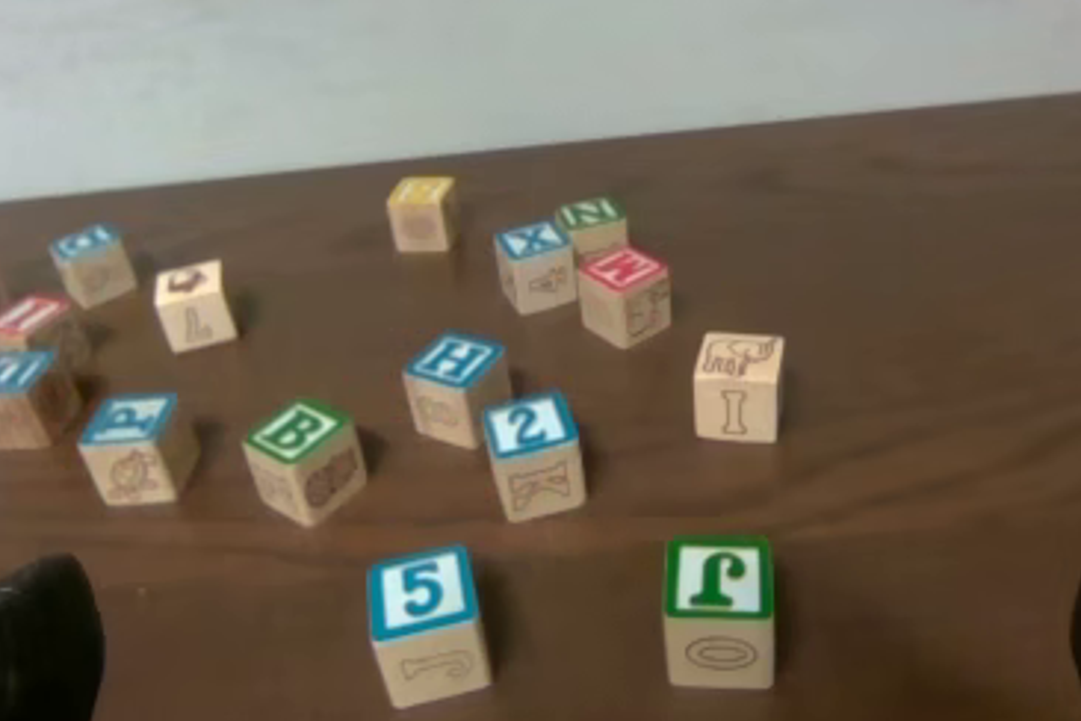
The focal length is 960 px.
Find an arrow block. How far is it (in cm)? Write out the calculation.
Pixel: (187, 291)
Opposite edges: (183, 267), (203, 347)
Apparent size = sqrt((203 - 183)^2 + (347 - 267)^2) = 82 px
Physical size: about 3.9 cm
Depth = focal length * physical size / apparent size = 960 * 3.9 / 82 = 45.7 cm
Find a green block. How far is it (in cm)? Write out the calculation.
Pixel: (719, 568)
Opposite edges: (666, 577), (772, 577)
Apparent size = 772 - 666 = 106 px
Physical size: about 3.0 cm
Depth = focal length * physical size / apparent size = 960 * 3.0 / 106 = 27.2 cm
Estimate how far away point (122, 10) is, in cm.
57.8
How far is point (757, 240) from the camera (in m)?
0.49
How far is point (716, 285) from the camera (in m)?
0.46
